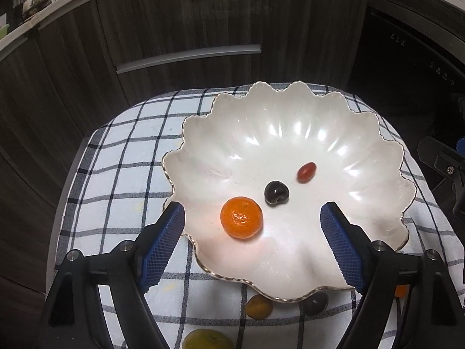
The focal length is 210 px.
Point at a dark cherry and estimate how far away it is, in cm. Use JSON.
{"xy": [276, 191], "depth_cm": 22.6}
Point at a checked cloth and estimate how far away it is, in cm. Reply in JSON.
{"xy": [119, 190], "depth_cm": 24.7}
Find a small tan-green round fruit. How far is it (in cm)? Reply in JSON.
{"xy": [259, 306], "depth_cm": 15.0}
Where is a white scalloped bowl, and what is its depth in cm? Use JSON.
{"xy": [253, 140], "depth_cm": 29.9}
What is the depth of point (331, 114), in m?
0.289
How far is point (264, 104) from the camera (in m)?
0.301
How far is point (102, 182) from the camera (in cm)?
25.1
